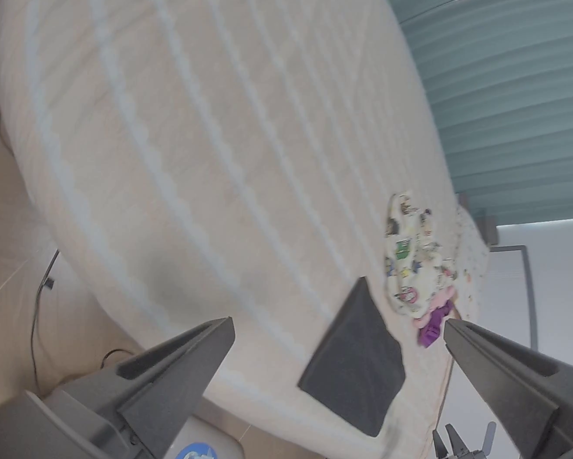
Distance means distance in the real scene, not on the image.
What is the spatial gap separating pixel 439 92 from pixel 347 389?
1683 millimetres

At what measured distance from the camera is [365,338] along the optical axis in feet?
1.205

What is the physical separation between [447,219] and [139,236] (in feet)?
3.903

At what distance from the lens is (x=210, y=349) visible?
0.256 ft

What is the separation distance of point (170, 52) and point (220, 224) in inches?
7.75

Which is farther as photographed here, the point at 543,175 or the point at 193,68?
the point at 543,175

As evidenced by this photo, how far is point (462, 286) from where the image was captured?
33.23 inches

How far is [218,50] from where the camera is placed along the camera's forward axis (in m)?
0.234

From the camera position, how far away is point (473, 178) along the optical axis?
130.3cm

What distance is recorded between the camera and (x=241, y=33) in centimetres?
25.2

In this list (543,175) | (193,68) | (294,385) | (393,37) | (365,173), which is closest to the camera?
(193,68)

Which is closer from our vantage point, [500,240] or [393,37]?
[393,37]

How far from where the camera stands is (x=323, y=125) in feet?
1.171

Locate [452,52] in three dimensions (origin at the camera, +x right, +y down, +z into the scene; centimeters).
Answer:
(97.2, -111.5, 90.3)

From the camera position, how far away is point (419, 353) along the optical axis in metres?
0.600

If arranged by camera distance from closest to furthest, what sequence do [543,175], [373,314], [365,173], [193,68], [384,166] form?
[193,68] → [373,314] → [365,173] → [384,166] → [543,175]

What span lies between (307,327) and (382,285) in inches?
9.20

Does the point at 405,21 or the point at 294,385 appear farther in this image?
the point at 405,21

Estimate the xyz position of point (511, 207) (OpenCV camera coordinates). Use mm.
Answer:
(1716, -150, 1191)

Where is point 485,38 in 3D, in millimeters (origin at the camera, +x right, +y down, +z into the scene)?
(1110, -1147, 716)

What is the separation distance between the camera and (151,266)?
7.70 inches

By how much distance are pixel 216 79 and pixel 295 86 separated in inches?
5.33

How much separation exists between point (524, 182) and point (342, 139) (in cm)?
170.7
